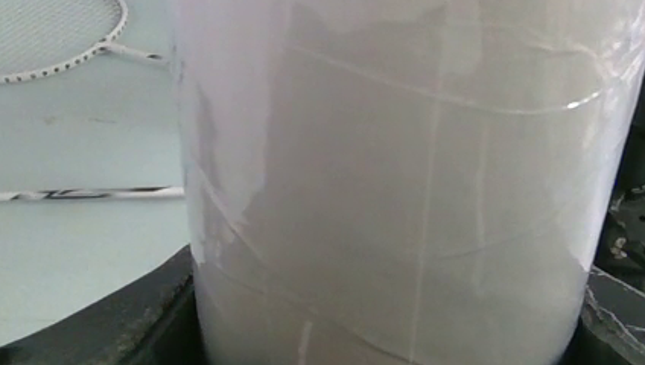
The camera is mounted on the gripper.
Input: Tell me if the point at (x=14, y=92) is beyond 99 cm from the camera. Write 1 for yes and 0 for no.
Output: 0
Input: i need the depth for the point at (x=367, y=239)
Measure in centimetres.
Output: That's 6.6 cm.
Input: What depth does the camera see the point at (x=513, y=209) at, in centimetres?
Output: The point at (x=513, y=209) sits about 6.5 cm away.
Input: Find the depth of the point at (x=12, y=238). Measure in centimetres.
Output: 50.2 cm or so.
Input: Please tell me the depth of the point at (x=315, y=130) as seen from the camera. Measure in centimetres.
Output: Close to 6.2 cm.
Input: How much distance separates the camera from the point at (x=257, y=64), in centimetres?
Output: 6.2 cm, roughly.
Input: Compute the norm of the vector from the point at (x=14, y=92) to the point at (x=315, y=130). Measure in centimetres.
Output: That's roughly 64.0 cm.
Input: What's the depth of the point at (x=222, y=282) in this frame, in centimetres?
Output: 8.1 cm, roughly.
